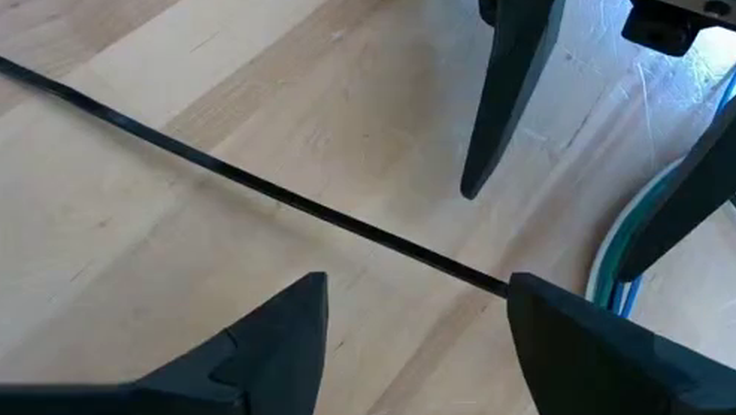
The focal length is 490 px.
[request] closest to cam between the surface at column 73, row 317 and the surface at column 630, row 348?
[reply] The surface at column 630, row 348.
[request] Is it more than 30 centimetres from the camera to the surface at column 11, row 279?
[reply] Nope.
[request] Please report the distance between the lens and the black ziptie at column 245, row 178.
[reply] ~15.0 centimetres.
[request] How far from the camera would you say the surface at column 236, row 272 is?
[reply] ~14.4 centimetres.
